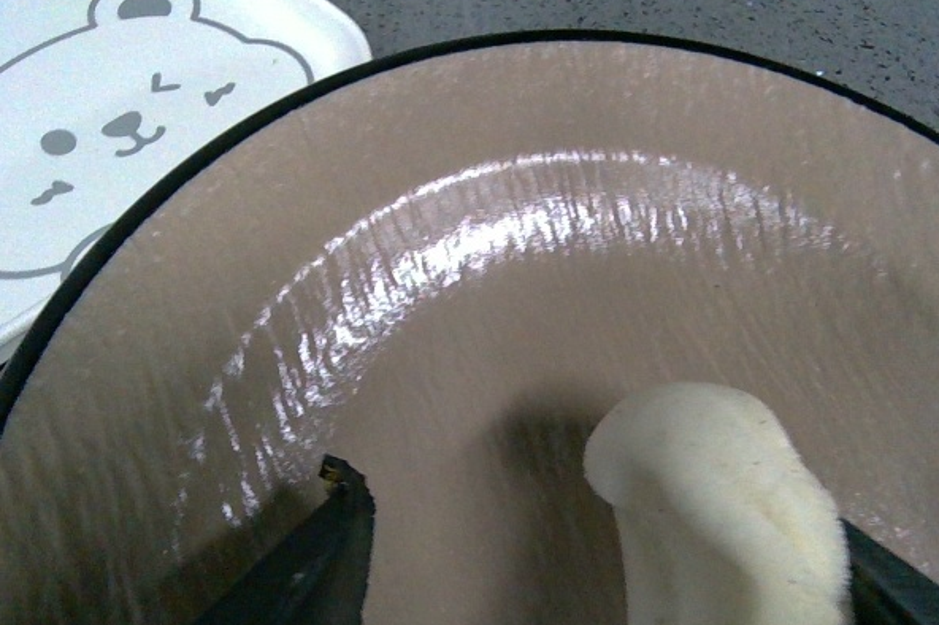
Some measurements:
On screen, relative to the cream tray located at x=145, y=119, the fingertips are lower.
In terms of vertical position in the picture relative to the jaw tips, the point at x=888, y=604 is further down.
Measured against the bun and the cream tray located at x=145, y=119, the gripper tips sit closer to the bun.
